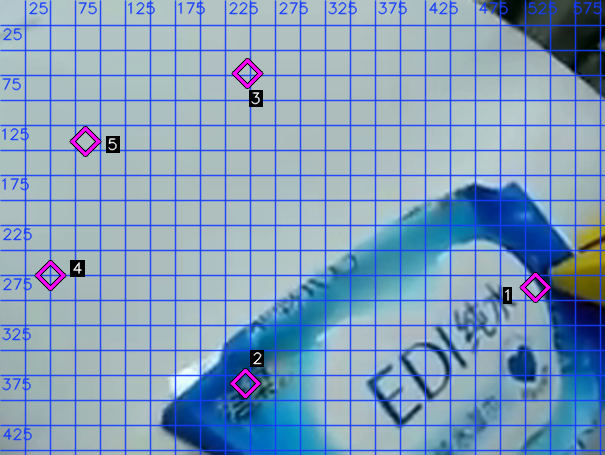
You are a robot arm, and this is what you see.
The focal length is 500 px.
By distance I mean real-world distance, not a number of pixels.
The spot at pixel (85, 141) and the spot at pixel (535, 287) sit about 8.6 inches from each other.
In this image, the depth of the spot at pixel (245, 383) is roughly 4.8 inches.
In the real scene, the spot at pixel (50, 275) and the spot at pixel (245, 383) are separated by 4.2 inches, point to point.
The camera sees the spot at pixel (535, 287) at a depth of 7.2 inches.
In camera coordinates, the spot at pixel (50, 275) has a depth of 7.1 inches.
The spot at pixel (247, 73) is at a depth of 11.6 inches.
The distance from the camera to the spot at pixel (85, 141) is 9.0 inches.
